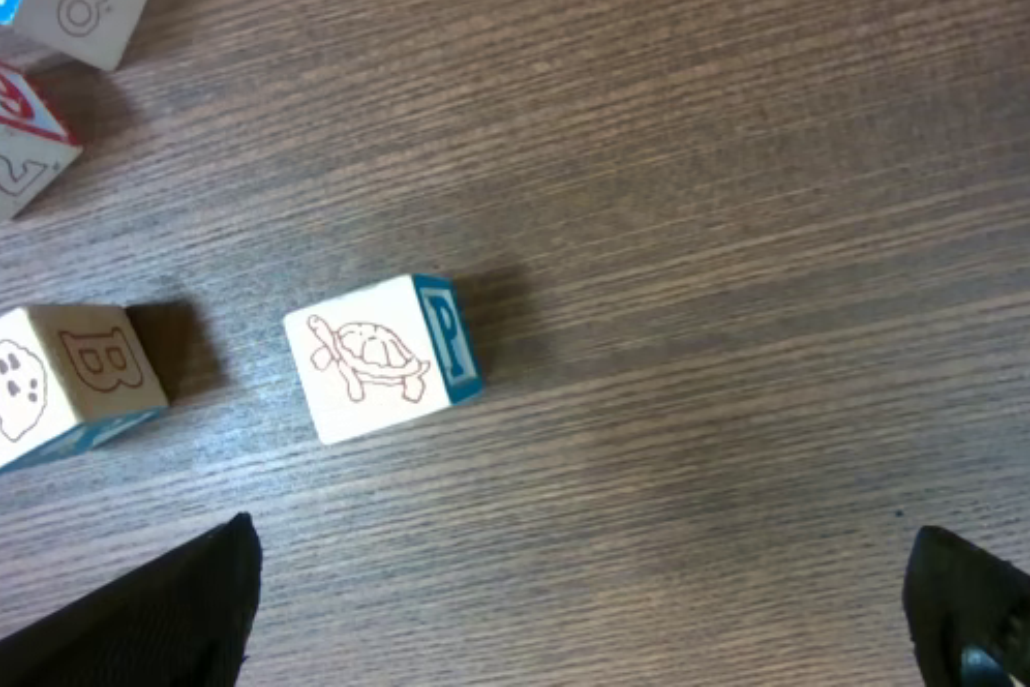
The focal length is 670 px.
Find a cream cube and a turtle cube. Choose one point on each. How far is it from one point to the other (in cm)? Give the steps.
Cream cube: pixel (44, 379), depth: about 15.0 cm
Turtle cube: pixel (379, 338), depth: about 14.2 cm
Gap in the image plane: about 7.9 cm
Depth gap = 15.0 - 14.2 = 0.8 cm
Distance = sqrt(gap in the image plane^2 + depth gap^2) = sqrt(7.9^2 + 0.8^2) = 7.9 cm
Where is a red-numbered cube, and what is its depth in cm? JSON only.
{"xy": [3, 147], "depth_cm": 16.3}
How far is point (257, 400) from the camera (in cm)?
17.7
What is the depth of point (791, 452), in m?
0.164
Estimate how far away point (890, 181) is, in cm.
16.1
